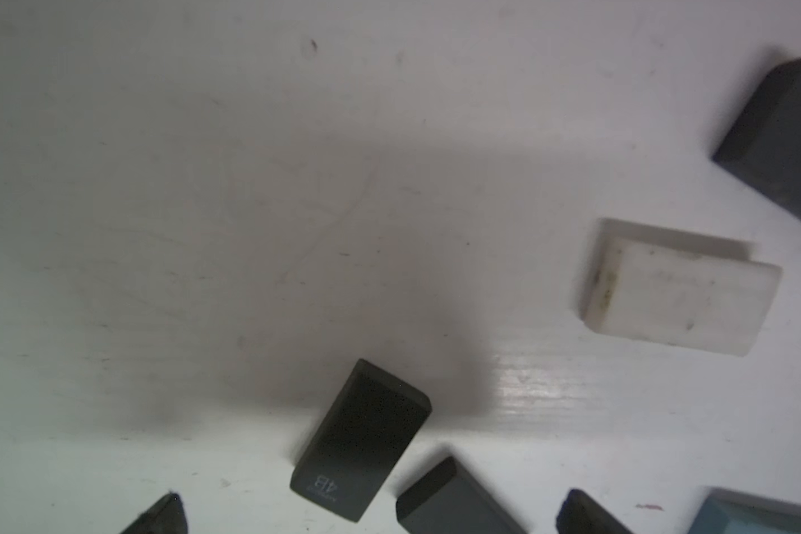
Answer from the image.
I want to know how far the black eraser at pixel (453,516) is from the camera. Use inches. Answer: 4.7in
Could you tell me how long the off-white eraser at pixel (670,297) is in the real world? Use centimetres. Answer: 4.5cm
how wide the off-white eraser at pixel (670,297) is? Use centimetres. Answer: 2.4cm
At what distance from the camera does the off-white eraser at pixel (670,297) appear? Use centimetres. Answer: 9.9cm
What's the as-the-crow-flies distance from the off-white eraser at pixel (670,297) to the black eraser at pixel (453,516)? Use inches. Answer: 3.4in
